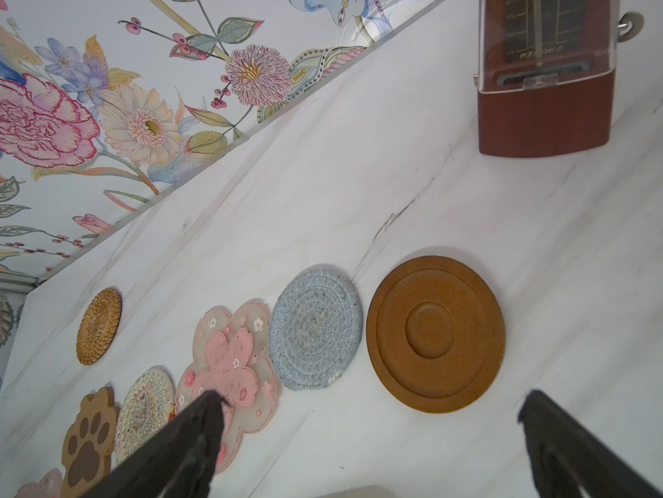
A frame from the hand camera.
Measured left/right from the fingertips, the brown disc at x=435, y=332 sits 5.5 cm right.
Distance from the fingertips to the brown metronome at x=546, y=70: 21.4 cm.
Only counting the approach direction, the brown disc at x=435, y=332 is forward of the fingertip plane by 11.7 cm.
